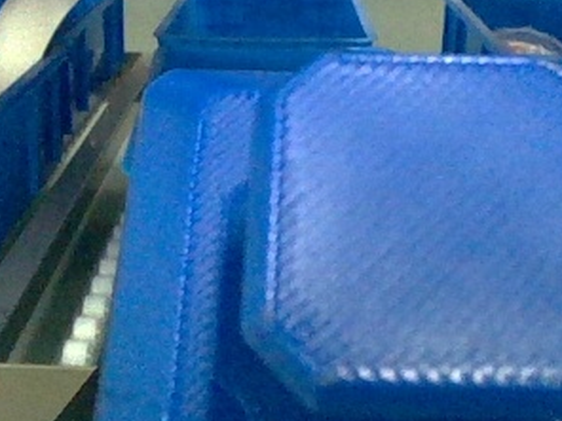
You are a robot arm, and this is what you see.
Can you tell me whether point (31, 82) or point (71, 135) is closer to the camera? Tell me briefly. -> Of point (31, 82) and point (71, 135), the shallower in depth is point (31, 82).
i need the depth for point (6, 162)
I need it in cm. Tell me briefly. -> The range from the camera to point (6, 162) is 82.5 cm.
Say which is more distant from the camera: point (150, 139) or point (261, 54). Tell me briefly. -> Seen from the camera, of point (150, 139) and point (261, 54) the further one is point (261, 54).
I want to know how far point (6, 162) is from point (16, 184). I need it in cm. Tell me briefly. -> The direct distance between point (6, 162) and point (16, 184) works out to 5.7 cm.
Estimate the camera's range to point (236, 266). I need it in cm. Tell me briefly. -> Looking through the camera, point (236, 266) is about 7.3 cm away.
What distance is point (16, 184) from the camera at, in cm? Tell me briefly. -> The camera sees point (16, 184) at a depth of 87.6 cm.
